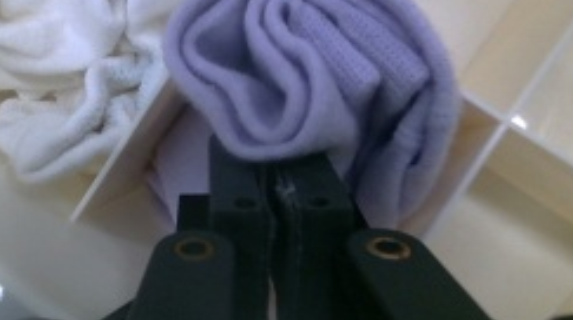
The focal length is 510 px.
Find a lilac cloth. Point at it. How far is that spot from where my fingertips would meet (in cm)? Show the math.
Where the fingertips would meet: pixel (254, 165), depth: about 11.2 cm
Lilac cloth: pixel (310, 64), depth: about 7.7 cm
Forward = object depth - fingertip depth = 7.7 - 11.2 = -3.5 cm
Right of the fingertips: about 0.6 cm
Down from the fingertips: about -1.7 cm
Straight-line distance = sqrt(forward^2 + right^2 + down^2) = sqrt((-3.5)^2 + 0.6^2 + (-1.7)^2) = 3.9 cm
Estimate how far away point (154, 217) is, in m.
0.13
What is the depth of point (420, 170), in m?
0.09
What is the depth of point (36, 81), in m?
0.12
